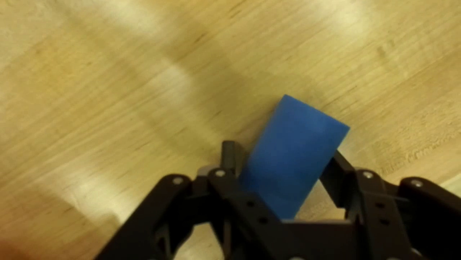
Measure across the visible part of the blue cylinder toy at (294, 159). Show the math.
Actual size ≈ 3.8 cm
Edges: (259, 137), (319, 176)
Apparent size = √((319 − 259)² + (176 − 137)²) = 72 px
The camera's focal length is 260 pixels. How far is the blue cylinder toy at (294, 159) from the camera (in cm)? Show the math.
Distance = focal length × actual size / apparent size = 260 × 3.8 / 72 = 13.7 cm
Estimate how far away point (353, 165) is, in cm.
17.1
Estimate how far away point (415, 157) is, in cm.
17.3
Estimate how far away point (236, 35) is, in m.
0.149
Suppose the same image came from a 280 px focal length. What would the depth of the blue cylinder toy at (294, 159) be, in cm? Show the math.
Distance = focal length × actual size / apparent size = 280 × 3.8 / 72 = 14.8 cm
